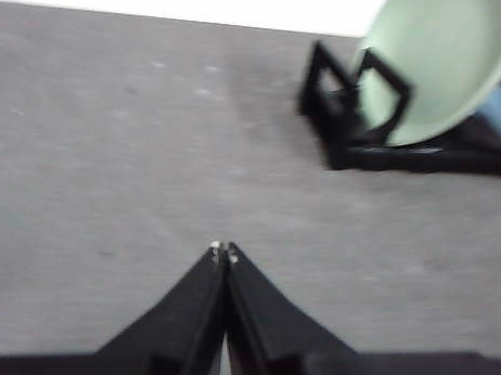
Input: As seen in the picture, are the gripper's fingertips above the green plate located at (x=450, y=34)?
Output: No
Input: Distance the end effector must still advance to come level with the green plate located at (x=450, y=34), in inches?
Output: Roughly 13.7 in
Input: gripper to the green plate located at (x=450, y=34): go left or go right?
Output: Right
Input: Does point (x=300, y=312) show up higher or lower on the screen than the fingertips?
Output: Lower
